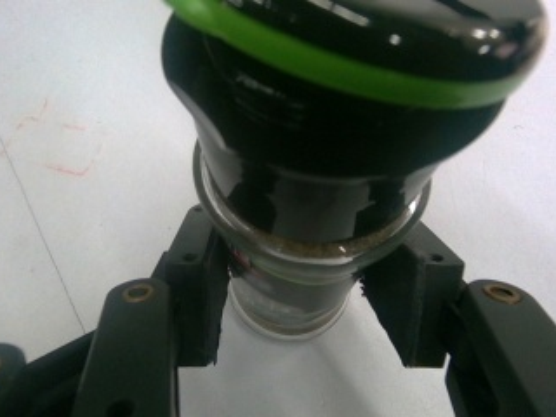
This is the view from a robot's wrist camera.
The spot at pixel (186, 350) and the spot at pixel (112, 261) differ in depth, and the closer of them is the spot at pixel (186, 350).
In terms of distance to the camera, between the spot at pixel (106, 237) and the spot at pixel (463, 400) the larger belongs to the spot at pixel (106, 237).
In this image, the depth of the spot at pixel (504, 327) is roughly 2.4 inches.
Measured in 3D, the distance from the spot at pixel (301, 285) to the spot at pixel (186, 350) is 1.0 inches.
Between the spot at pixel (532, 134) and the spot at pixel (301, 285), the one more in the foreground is the spot at pixel (301, 285).
